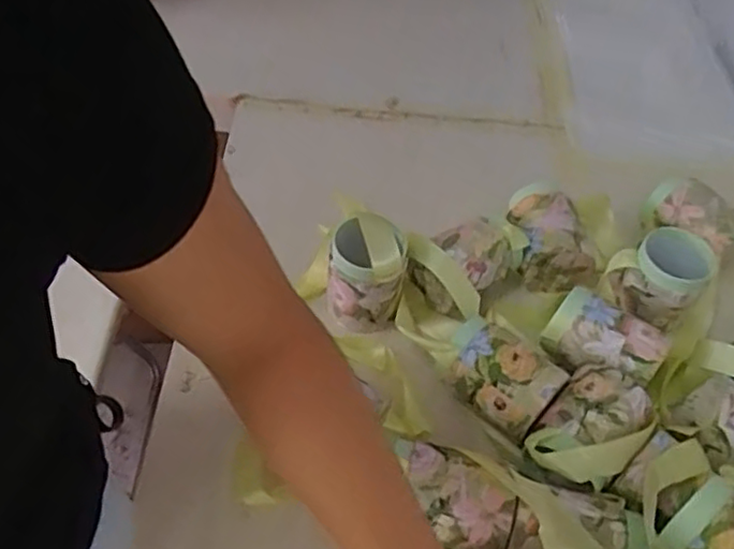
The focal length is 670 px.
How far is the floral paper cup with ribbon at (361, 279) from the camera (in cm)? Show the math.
Edges: (371, 212), (362, 332)
True size ≈ 11.4 cm
Size in the image = sqrt((371 - 362)^2 + (332 - 212)^2) = 120 px
Depth = focal length * true size / size in the image = 670 * 11.4 / 120 = 63.6 cm
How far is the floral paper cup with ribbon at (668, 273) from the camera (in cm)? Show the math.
Edges: (690, 231), (627, 312)
True size ≈ 9.9 cm
Size in the image = sqrt((690 - 627)^2 + (312 - 231)^2) = 103 px
Depth = focal length * true size / size in the image = 670 * 9.9 / 103 = 64.4 cm
